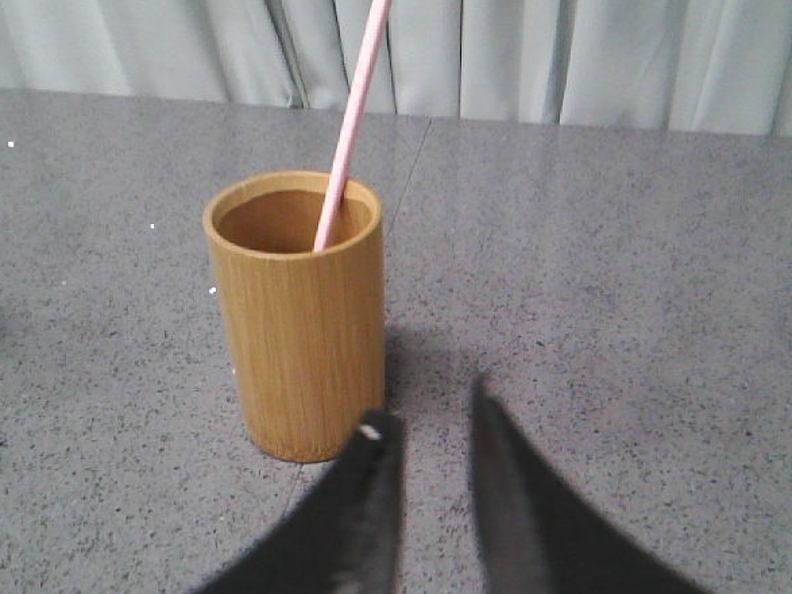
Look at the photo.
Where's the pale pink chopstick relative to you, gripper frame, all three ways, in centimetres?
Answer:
2.3 left / 8.0 up / 23.8 forward
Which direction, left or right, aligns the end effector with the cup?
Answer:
left
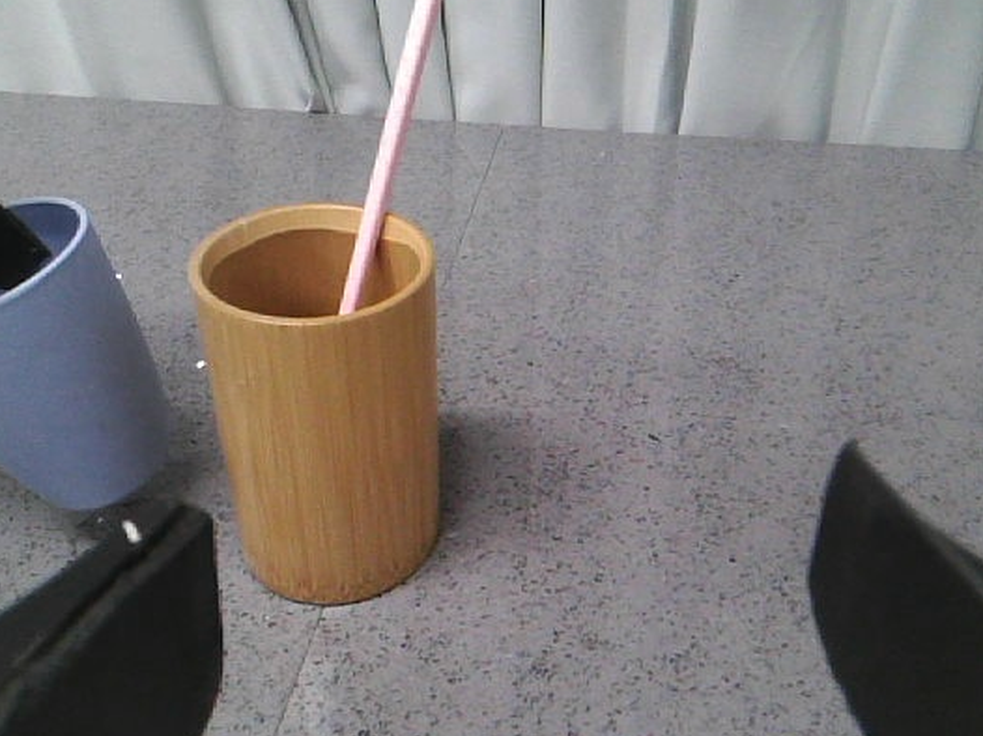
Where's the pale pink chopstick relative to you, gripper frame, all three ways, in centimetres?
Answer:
2.8 left / 5.2 up / 23.6 forward
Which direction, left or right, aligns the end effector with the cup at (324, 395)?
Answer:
left
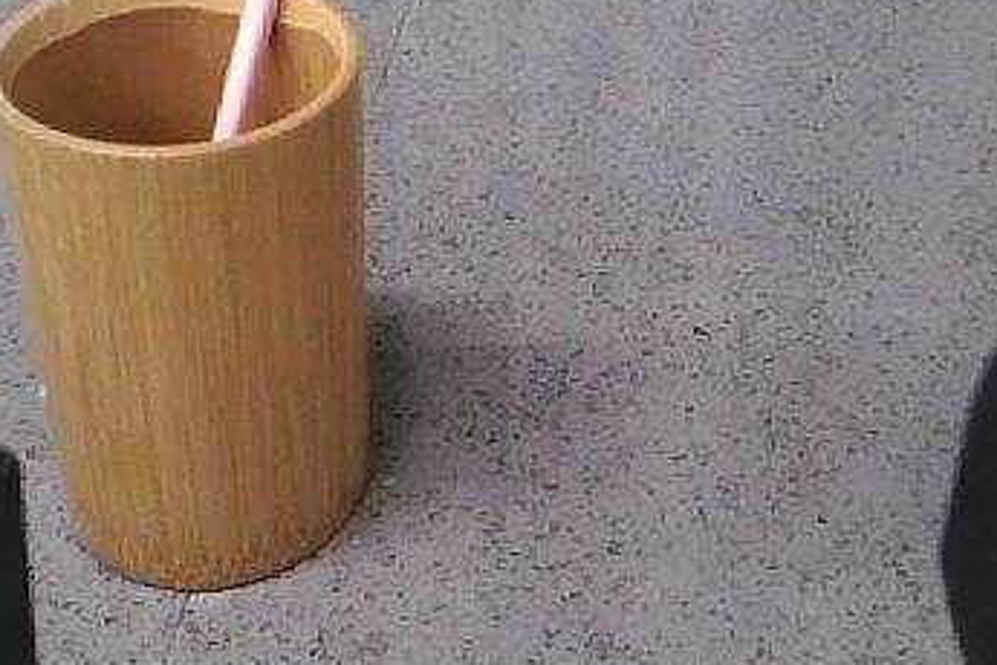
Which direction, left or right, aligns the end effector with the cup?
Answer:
left
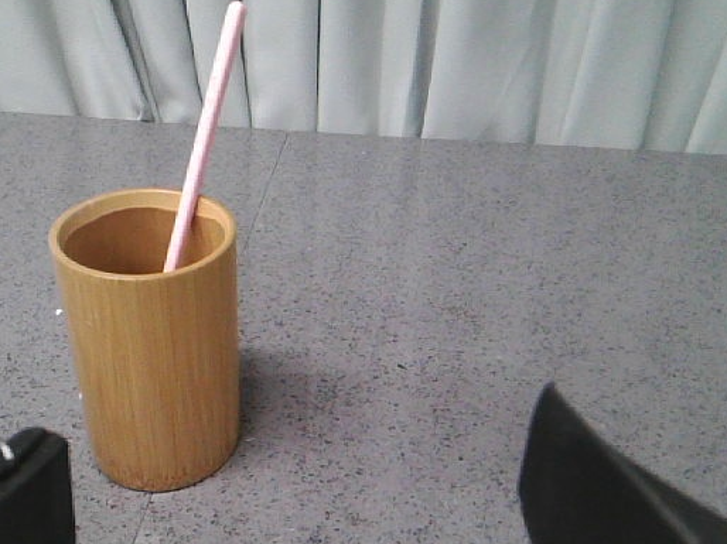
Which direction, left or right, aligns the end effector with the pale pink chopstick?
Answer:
left
